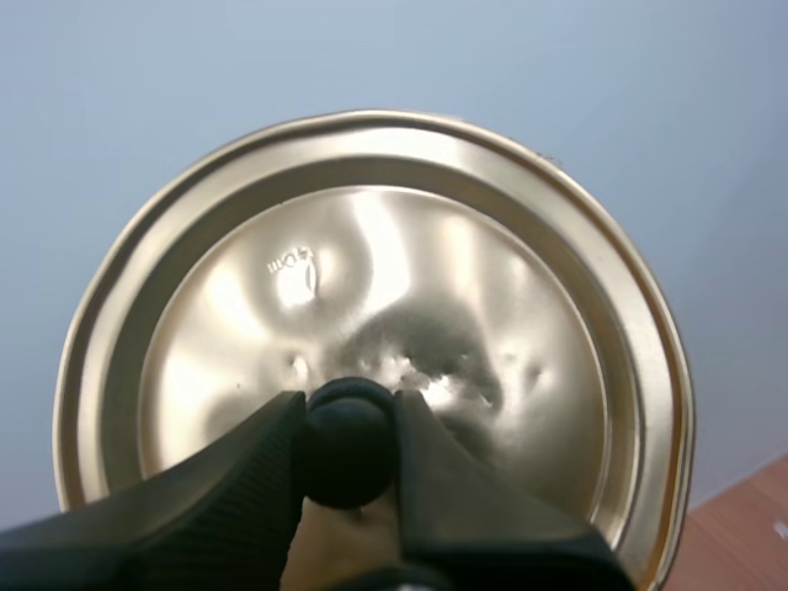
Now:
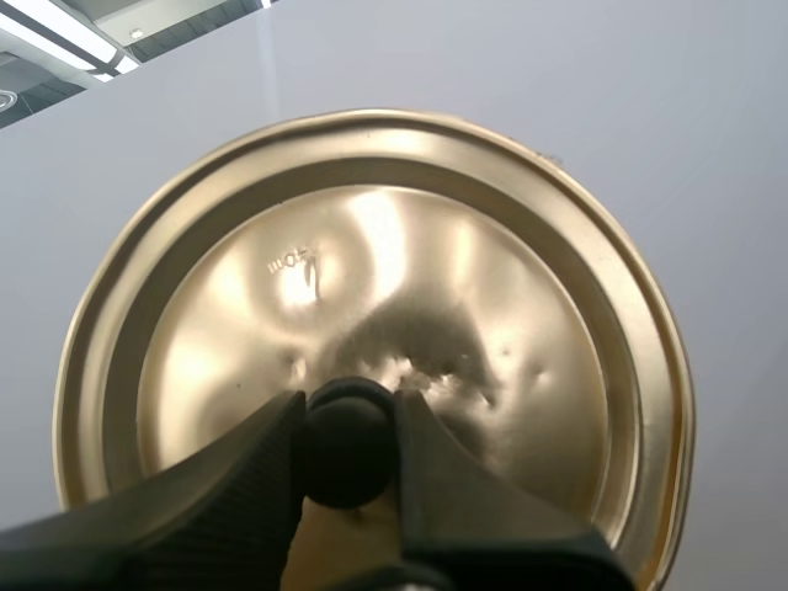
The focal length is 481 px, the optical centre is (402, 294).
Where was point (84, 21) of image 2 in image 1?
out of view
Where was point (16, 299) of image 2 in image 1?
out of view
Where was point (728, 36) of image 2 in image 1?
out of view
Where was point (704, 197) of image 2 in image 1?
[654, 43]
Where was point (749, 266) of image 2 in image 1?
[696, 124]
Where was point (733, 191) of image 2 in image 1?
[685, 35]
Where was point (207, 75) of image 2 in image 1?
out of view
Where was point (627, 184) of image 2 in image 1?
[570, 26]
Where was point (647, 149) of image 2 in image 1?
out of view
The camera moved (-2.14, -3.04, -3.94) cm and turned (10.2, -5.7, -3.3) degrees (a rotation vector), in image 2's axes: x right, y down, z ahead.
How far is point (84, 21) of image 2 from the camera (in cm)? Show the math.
In image 1: out of view, so can't triangulate
Depth by eye ≈ 58.3 cm
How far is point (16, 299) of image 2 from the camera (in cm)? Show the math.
In image 1: out of view, so can't triangulate
Depth by eye ≈ 42.0 cm
